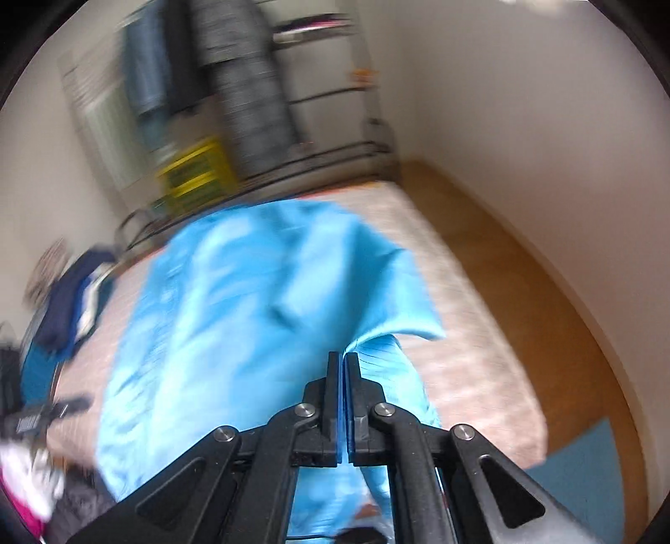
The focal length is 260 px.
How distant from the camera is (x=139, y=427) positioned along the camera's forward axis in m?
0.242

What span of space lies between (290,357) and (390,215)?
1.084ft

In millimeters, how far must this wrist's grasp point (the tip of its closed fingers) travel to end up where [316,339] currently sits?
170

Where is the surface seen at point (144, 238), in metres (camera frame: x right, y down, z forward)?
(-1.095, -0.284, 1.134)

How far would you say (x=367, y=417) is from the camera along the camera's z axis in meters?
0.075

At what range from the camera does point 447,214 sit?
39.39 inches

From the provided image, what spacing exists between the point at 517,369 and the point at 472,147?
106.5cm

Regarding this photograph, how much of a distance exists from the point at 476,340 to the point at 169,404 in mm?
399

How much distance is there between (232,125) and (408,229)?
767mm

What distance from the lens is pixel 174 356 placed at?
0.318 metres

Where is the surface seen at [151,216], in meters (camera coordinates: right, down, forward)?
(-1.127, -0.436, 1.212)

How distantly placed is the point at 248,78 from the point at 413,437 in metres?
1.052

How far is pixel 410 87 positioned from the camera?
111.4 centimetres

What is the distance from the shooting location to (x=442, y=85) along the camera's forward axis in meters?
0.865

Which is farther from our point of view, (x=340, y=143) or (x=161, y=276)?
(x=340, y=143)

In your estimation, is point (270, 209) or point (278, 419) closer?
point (278, 419)

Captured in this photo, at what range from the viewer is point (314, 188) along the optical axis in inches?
53.71

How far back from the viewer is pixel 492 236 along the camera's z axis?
851 millimetres

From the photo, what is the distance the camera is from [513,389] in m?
0.208

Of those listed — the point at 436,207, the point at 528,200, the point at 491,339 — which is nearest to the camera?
the point at 491,339

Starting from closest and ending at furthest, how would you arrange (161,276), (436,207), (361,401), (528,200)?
(361,401) → (161,276) → (528,200) → (436,207)

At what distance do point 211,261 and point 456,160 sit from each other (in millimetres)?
1193

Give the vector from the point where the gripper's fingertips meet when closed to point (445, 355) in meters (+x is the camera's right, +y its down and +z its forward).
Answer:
(0.118, 0.037, 0.130)

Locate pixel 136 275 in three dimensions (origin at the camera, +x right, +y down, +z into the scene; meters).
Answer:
(-0.587, -0.040, 0.580)

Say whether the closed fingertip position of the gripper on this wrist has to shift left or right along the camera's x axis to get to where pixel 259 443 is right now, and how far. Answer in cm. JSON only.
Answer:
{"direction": "left", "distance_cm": 2.3}

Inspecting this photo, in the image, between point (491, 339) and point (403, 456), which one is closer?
point (403, 456)

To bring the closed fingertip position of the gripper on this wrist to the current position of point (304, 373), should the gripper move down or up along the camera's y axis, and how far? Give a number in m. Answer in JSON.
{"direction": "down", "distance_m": 0.056}
